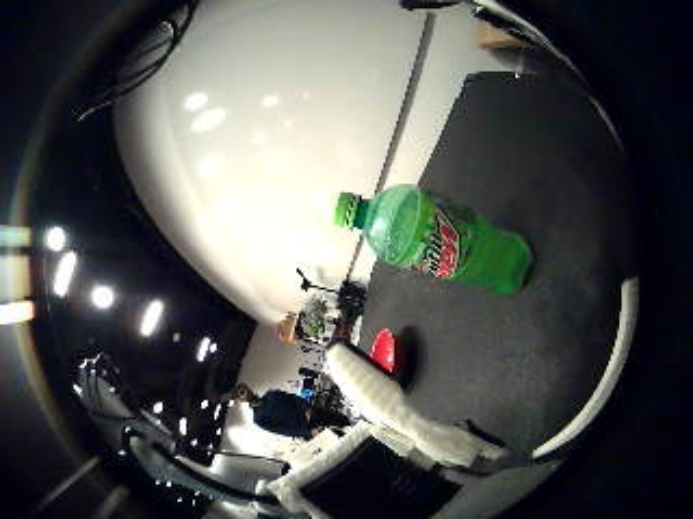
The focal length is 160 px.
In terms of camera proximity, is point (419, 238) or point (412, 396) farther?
point (412, 396)

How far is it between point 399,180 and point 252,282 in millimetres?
2307

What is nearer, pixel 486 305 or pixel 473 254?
pixel 473 254

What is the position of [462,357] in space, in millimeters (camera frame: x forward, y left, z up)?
(183, -173, -149)

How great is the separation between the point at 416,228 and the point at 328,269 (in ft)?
4.131

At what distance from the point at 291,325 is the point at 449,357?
270.5 centimetres

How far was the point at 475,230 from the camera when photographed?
0.107 m

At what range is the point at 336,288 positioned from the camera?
1588 millimetres

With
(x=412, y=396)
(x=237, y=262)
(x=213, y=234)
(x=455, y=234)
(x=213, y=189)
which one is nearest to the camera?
(x=455, y=234)

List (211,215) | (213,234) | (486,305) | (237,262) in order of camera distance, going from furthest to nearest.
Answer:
(237,262) → (213,234) → (211,215) → (486,305)

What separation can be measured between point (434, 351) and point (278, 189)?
95.4 centimetres

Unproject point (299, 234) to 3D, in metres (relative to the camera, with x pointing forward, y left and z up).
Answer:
(1.094, 0.296, 0.143)

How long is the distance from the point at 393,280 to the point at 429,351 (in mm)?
384

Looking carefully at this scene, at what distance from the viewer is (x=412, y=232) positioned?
0.111 m

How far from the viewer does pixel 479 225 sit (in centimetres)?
10.9

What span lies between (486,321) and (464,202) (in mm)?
232

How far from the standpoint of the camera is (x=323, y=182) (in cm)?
74.6

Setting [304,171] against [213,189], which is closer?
[304,171]

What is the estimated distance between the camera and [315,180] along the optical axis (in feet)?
2.454

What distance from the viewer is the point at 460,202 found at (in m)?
0.295

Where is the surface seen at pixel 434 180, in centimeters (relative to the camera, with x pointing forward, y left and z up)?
(44.3, -27.7, 23.2)

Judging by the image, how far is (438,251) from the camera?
114mm

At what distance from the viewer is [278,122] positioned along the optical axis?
21.30 inches
